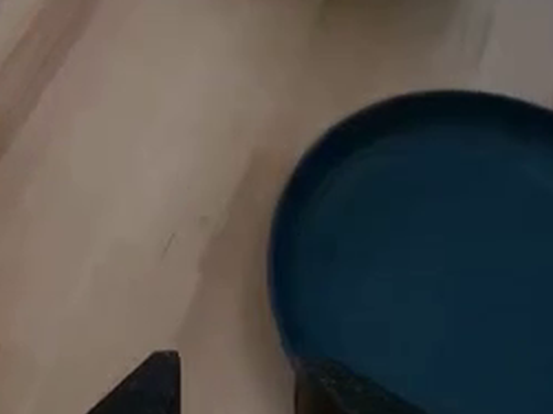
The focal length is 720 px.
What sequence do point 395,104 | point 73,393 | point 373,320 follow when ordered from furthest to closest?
point 395,104 → point 373,320 → point 73,393

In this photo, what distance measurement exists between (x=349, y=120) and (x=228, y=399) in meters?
0.137

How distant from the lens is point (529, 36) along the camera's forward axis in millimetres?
432

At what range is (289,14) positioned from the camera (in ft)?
1.339

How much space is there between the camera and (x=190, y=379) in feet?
0.961

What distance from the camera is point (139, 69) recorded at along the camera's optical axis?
1.215 ft

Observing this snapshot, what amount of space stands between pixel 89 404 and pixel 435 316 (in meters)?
0.153

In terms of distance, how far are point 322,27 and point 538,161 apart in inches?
5.26

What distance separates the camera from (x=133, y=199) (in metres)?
0.331

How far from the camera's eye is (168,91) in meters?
0.366

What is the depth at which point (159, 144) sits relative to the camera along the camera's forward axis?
349mm

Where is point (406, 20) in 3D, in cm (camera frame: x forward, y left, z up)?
(42.0, -7.0, 10.3)

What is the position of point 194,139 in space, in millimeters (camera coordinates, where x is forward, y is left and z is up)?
(354, 41, 33)

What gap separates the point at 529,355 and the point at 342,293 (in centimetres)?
8.4

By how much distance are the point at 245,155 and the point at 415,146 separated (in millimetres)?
81

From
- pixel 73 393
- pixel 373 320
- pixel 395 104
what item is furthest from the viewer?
pixel 395 104

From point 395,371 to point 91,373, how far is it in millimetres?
127

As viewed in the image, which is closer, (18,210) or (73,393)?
(73,393)

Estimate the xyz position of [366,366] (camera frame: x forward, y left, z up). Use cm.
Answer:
(30.1, -3.7, -6.7)

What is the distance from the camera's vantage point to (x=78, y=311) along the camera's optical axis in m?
0.298

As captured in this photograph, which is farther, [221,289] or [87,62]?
[87,62]

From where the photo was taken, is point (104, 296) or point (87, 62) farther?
point (87, 62)

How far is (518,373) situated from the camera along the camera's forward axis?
31.3 cm
